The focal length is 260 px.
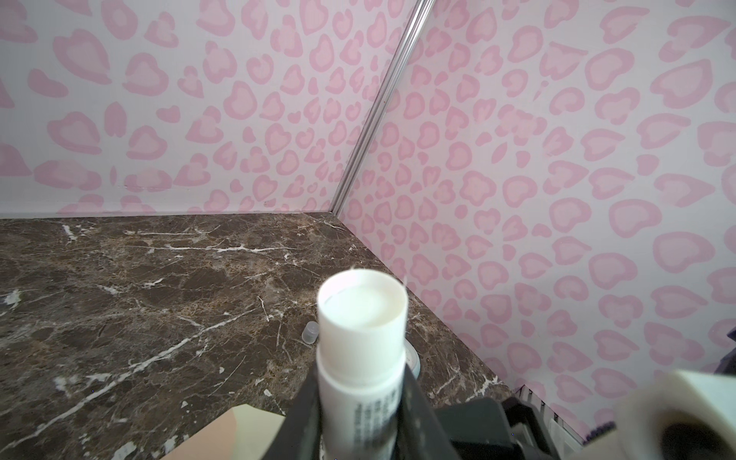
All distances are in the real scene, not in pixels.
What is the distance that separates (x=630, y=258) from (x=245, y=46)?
85.2 centimetres

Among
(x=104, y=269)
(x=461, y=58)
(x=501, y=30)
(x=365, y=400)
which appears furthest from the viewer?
(x=461, y=58)

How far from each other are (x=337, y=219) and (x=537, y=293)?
59.2cm

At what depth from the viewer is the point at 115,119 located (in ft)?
1.407

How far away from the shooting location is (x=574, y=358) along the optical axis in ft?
1.864

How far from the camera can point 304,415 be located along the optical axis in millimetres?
68

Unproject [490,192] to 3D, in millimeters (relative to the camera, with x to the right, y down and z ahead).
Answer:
(337, -88, 657)

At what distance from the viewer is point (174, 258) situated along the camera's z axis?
0.454m

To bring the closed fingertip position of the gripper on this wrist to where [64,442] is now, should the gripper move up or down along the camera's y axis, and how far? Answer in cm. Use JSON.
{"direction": "down", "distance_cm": 13.4}

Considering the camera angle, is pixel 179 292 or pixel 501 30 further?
pixel 501 30

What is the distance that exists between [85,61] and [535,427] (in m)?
0.633

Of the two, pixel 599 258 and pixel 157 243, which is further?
pixel 599 258

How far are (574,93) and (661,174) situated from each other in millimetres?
215

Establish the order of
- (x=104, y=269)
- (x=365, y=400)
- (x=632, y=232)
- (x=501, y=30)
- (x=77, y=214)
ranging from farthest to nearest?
(x=501, y=30) → (x=632, y=232) → (x=77, y=214) → (x=104, y=269) → (x=365, y=400)

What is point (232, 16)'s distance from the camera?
0.464 m

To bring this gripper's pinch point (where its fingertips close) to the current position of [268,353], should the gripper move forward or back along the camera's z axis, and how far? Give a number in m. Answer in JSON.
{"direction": "forward", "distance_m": 0.299}

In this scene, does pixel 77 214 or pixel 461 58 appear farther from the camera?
pixel 461 58

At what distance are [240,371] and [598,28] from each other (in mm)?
873

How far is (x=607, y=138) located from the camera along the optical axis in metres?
0.521

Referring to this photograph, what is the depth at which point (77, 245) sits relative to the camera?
1.291ft

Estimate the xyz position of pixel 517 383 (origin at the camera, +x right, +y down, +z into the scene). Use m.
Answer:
(0.394, 0.356, 0.637)

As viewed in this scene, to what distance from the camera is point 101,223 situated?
1.451 feet

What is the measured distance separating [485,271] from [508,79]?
17.45 inches

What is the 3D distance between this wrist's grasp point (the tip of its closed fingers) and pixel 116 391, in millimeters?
344

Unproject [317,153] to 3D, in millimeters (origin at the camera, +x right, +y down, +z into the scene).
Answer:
(-121, -210, 767)

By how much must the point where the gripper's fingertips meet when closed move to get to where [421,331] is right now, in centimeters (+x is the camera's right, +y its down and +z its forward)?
(15.0, 17.3, 51.3)

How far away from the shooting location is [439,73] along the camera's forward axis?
71.3 centimetres
